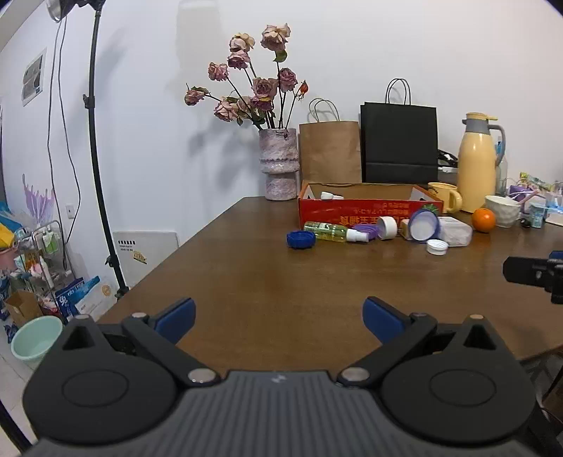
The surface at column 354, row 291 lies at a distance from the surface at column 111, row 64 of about 1.42 metres.
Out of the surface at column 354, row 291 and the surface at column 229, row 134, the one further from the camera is the surface at column 229, row 134.
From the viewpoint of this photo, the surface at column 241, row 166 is 0.98 metres away.
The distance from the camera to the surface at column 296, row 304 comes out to 0.32 metres.
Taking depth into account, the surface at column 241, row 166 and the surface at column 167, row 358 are 0.97 metres apart.
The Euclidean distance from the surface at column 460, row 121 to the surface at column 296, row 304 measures 0.96 metres.
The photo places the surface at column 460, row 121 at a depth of 0.76 metres.
